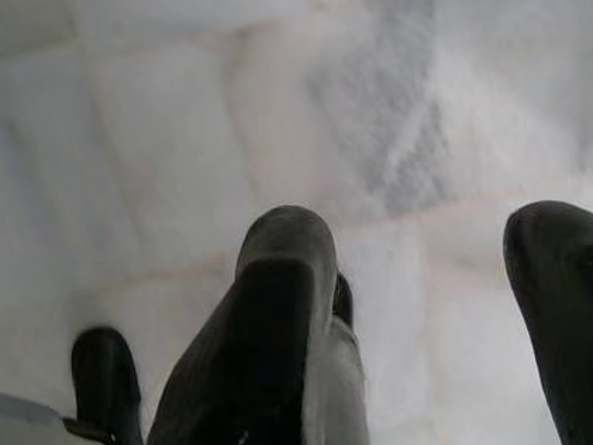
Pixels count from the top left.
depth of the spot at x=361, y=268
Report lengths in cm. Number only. 63.5
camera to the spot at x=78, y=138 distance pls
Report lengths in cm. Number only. 66.9
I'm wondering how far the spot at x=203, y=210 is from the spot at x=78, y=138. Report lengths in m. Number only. 0.168
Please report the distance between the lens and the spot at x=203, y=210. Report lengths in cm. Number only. 65.4
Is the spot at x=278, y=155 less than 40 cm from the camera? no
